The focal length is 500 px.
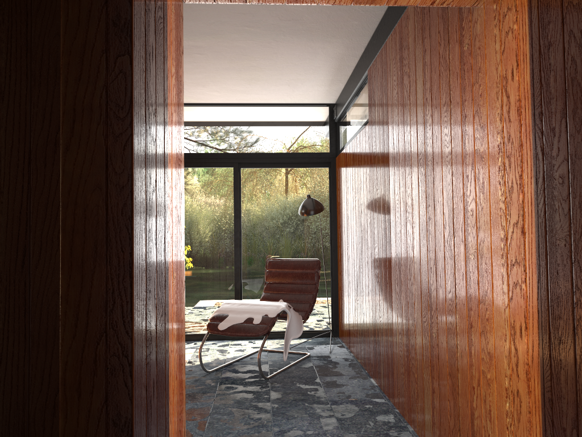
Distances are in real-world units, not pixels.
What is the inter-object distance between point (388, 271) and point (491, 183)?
1.58 m

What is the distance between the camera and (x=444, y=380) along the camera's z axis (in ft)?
7.69

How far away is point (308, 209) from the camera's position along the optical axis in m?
4.87

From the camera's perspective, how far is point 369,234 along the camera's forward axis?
12.8 feet

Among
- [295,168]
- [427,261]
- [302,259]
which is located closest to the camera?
[427,261]

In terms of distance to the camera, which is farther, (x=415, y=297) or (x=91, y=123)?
(x=415, y=297)

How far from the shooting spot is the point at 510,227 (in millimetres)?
1703

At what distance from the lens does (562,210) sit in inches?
55.4

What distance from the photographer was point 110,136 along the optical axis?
3.54 ft

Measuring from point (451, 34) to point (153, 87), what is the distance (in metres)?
1.47

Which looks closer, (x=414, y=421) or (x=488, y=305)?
(x=488, y=305)

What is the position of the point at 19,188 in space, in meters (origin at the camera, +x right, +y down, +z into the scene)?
(-0.88, -0.10, 1.64)

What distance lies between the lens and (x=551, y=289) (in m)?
1.47

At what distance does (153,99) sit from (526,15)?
1183 mm

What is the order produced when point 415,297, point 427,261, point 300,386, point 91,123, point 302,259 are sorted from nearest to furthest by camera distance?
point 91,123, point 427,261, point 415,297, point 300,386, point 302,259

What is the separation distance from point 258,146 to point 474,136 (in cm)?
376

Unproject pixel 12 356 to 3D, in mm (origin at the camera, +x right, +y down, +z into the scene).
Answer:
(-894, 442, 1617)

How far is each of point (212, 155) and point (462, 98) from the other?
3.75 meters

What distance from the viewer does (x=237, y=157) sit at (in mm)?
5519

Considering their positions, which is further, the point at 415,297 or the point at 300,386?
the point at 300,386

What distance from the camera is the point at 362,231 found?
4184mm

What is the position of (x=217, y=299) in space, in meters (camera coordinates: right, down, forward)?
(-0.79, 0.88, 5.46)

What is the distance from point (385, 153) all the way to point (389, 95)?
38cm
